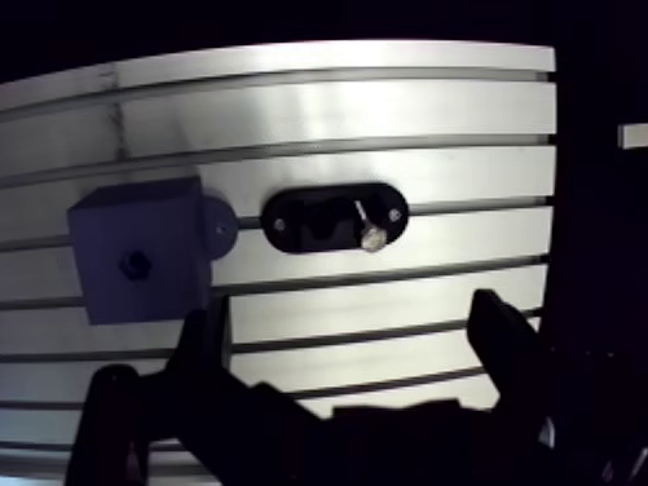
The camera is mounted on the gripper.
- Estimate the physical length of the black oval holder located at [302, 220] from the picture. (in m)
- 0.104 m
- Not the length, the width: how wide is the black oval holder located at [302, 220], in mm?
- 46 mm
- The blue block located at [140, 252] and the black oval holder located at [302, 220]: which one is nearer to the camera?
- The blue block
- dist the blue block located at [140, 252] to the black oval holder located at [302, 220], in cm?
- 11.3 cm
